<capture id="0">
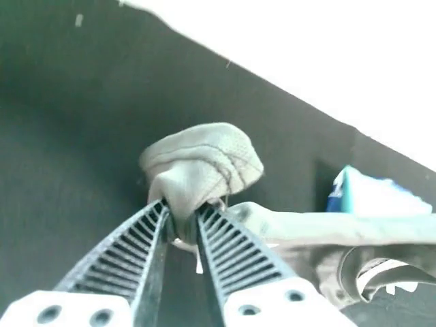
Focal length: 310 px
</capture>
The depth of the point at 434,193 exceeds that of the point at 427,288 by 7 centimeters.
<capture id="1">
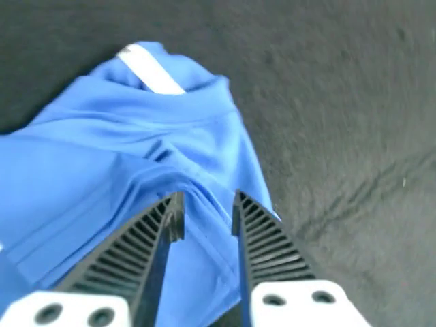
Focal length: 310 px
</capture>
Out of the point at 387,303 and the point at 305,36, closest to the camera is the point at 387,303.
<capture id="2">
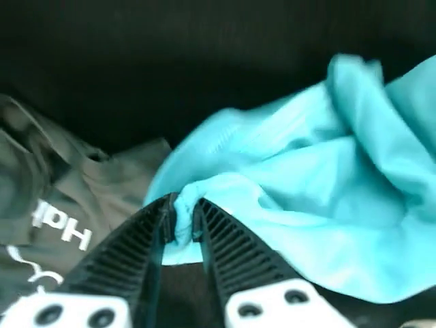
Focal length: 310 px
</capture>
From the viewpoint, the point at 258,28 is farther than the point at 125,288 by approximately 14 centimeters.
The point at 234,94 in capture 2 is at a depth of 23 centimeters.
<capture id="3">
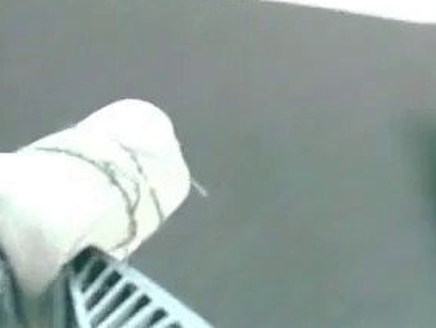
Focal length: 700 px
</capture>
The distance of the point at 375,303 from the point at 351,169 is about 9 centimeters.
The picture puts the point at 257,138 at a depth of 46 centimeters.
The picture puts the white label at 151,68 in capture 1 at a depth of 18 centimeters.
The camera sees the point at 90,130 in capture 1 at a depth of 16 centimeters.
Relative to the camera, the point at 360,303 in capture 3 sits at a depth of 38 centimeters.
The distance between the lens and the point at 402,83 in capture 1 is 19 centimeters.
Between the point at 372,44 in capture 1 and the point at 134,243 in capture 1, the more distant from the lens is the point at 372,44 in capture 1.
